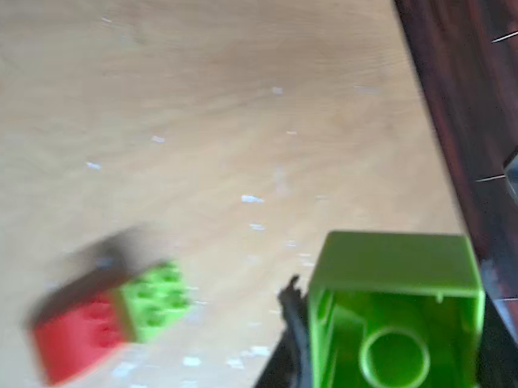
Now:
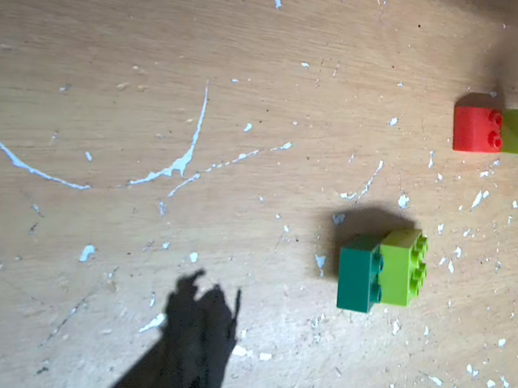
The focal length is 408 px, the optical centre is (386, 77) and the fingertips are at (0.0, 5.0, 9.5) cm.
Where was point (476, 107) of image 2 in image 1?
[73, 309]
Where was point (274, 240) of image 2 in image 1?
out of view
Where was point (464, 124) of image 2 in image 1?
[56, 345]
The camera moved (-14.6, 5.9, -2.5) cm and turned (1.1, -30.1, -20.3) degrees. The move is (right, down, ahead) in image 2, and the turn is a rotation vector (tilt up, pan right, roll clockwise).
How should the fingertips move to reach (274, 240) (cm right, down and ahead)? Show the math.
In image 1: out of view, so can't triangulate
Estimated depth ~ 23.9 cm
Right of the camera ~ -6.6 cm
Down from the camera ~ 8.9 cm
From the fingertips = (right, down, depth) - fingertips = (-6.6, 8.9, 23.9) - (0.0, 5.0, 9.5) = (-6.6, 3.9, 14.4) cm
If I closed now, would that point be between the fingertips? no
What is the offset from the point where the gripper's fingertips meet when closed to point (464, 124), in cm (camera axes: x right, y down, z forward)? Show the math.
In image 1: (56, 345)
Lens distortion: small
With the camera's turn undone = (56, 345) rotated by (-1.1, 30.1, 20.3) degrees = (266, 220)
Parallax in x = 266 - 464 = -198 px
Pixels from centre = 266 - 386 = -120 px
Depth = (focal length * move right - pixels from centre * move ahead) / parallax = (408 * (-14.6) - (-120) * (-2.5)) / (-198) = (-5956.8 - 300) / (-198) = -6256.8 / (-198) = 31.6 cm
Right of the camera ~ 6.0 cm
Down from the camera ~ 3.4 cm
From the fingertips = (right, down, depth) - fingertips = (6.0, 3.4, 31.6) - (0.0, 5.0, 9.5) = (6.0, -1.6, 22.1) cm
If I closed now, would that point be between the fingertips? no
